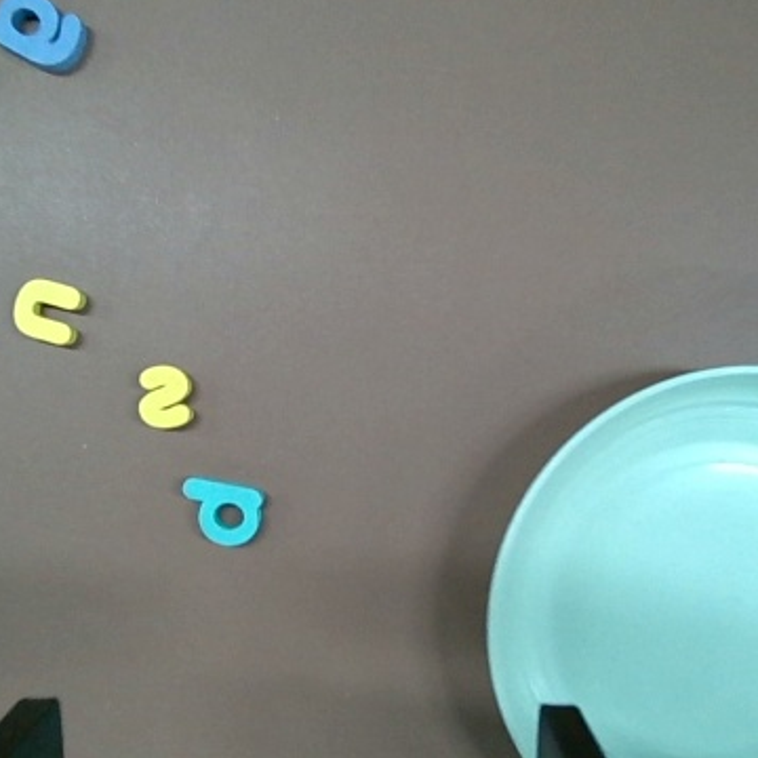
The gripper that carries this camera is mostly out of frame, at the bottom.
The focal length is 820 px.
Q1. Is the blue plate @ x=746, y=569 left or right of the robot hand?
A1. right

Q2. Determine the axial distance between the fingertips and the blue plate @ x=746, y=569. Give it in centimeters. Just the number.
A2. 16.2

